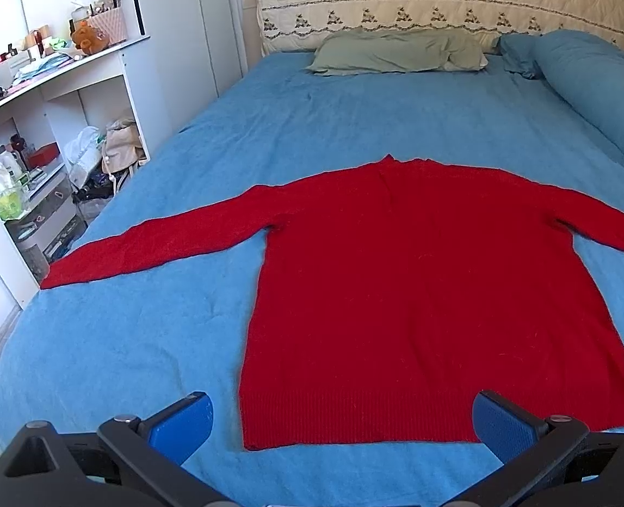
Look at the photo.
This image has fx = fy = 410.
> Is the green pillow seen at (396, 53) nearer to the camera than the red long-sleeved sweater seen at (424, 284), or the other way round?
the red long-sleeved sweater
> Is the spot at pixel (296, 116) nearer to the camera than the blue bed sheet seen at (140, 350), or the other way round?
the blue bed sheet seen at (140, 350)
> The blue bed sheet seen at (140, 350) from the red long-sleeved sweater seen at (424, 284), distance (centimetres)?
around 36.4 centimetres
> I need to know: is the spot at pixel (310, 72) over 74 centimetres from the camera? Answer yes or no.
yes
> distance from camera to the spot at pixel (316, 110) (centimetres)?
around 109.4 centimetres
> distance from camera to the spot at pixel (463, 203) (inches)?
around 24.6 inches
